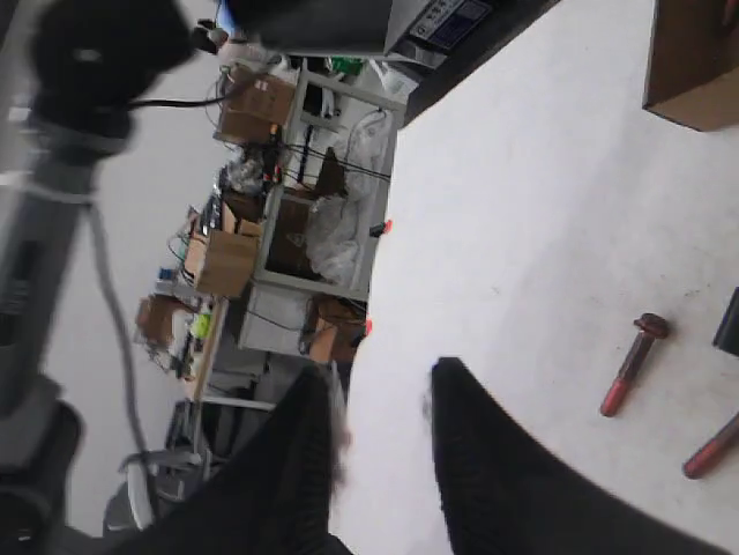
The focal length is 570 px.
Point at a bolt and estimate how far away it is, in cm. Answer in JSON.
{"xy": [652, 326], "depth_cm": 33.3}
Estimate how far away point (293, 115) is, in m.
2.784
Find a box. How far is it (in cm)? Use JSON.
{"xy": [219, 259], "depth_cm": 249.9}
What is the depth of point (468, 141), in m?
0.662
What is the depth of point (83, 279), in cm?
353.2
